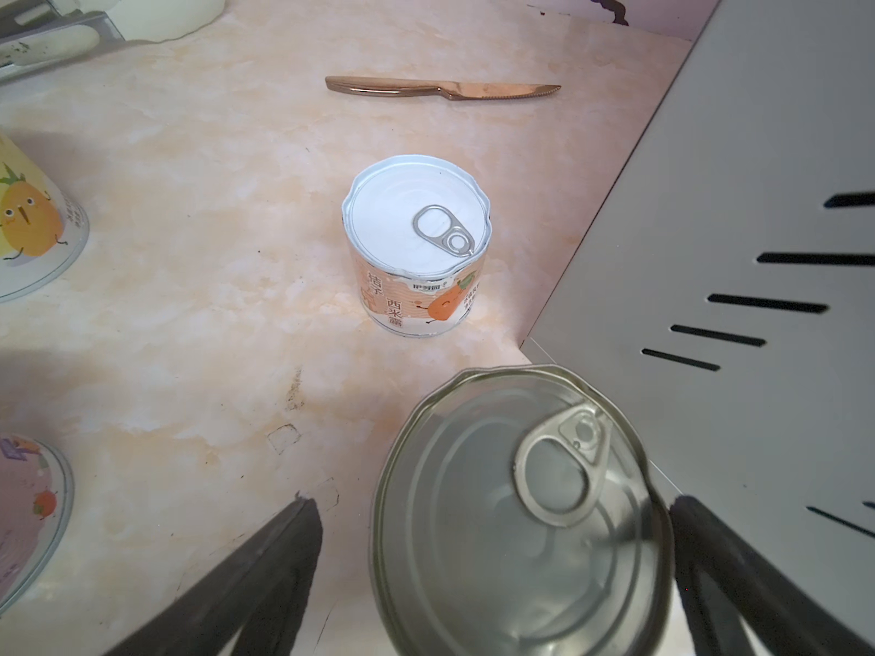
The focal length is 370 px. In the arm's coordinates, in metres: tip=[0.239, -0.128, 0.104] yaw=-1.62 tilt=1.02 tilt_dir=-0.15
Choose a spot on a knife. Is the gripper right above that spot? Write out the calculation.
Knife: at (350, 85)
Going straight down, the gripper lands at: (486, 524)
Error right in the image ≈ -0.102 m
Error up in the image ≈ 0.308 m
Image right, in the arm's axes = (cos(yaw), sin(yaw)) = (cos(-1.62), sin(-1.62)) = (-0.049, -0.999)
Image up, in the arm's axes = (-sin(yaw), cos(yaw)) = (0.999, -0.049)
Move = error right · image right + error up · image up = -0.102 · (-0.049, -0.999) + 0.308 · (0.999, -0.049) = (0.313, 0.087) m
New position = tip + move = (0.239, -0.128) + (0.313, 0.087) = (0.552, -0.041) m
Distance to move = √(0.313² + 0.087²) = 0.325 m
Lined up (within 0.02 m)? 0.325 ≥ 0.02, so no
